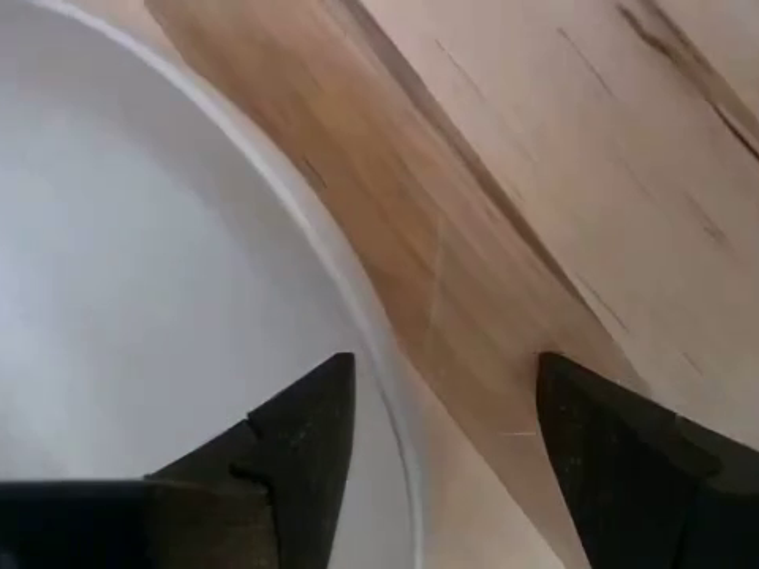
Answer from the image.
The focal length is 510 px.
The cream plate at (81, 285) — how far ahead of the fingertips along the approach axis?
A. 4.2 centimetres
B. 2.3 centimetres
A

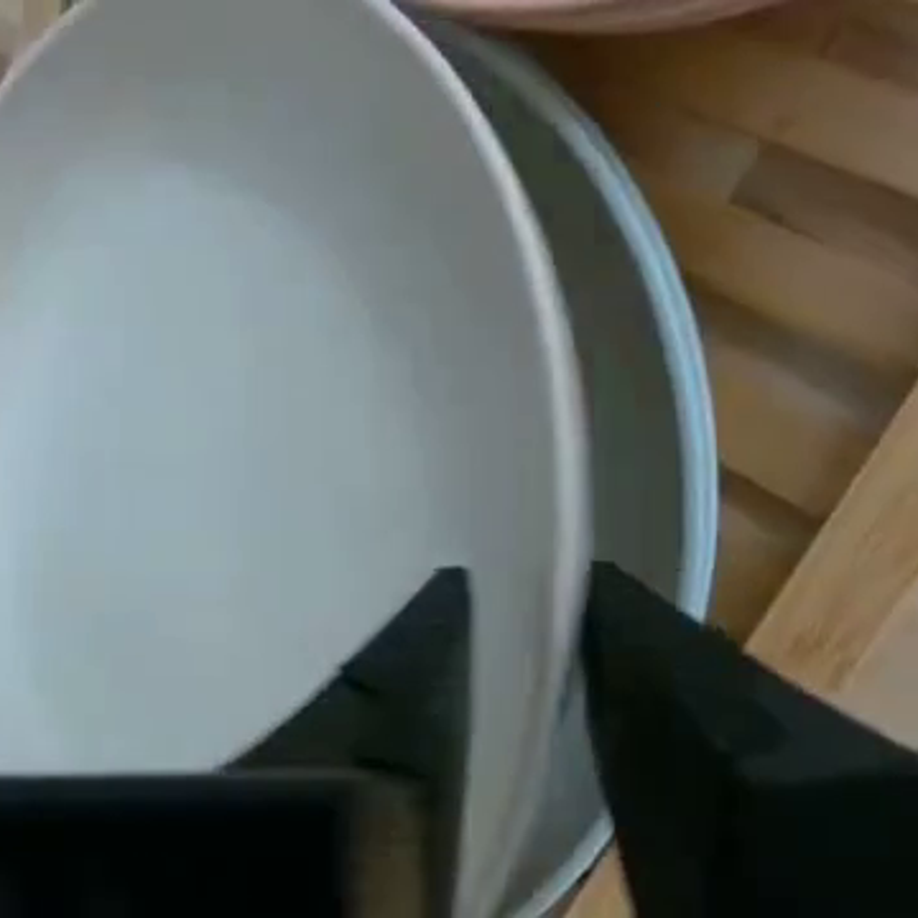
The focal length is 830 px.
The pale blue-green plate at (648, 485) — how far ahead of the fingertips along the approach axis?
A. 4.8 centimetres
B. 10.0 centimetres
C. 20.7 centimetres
A

